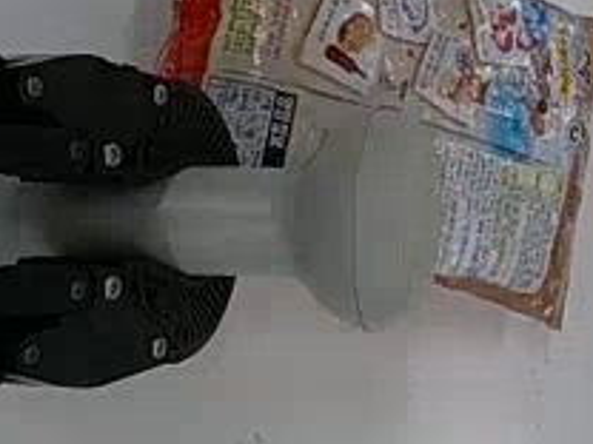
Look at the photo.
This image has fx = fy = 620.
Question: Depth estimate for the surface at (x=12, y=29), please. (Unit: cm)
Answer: 26.9 cm

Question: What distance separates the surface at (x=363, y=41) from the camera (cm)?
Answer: 25.8 cm

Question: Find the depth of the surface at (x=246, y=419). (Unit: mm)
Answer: 296 mm

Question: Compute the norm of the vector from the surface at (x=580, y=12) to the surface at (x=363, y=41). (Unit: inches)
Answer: 6.8 in

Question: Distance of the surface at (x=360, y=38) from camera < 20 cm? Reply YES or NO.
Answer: NO

